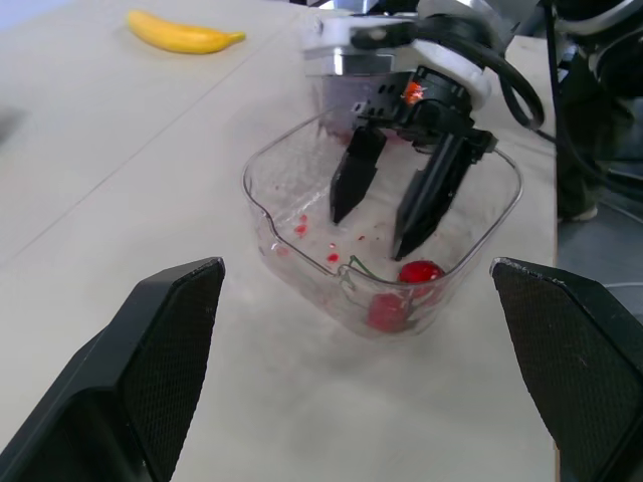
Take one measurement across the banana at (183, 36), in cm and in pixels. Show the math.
True size ≈ 3.6 cm
Opposite edges: (180, 52), (186, 25)
Size in the image = √((186 − 180)² + (52 − 25)²) = 28 px
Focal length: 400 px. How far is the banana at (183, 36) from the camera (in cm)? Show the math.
Distance = focal length × true size / size in the image = 400 × 3.6 / 28 = 51.4 cm
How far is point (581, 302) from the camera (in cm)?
6.9
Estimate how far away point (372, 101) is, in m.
0.237
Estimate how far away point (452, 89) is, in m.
0.208
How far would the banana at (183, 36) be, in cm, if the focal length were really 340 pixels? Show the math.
Distance = focal length × true size / size in the image = 340 × 3.6 / 28 = 43.7 cm
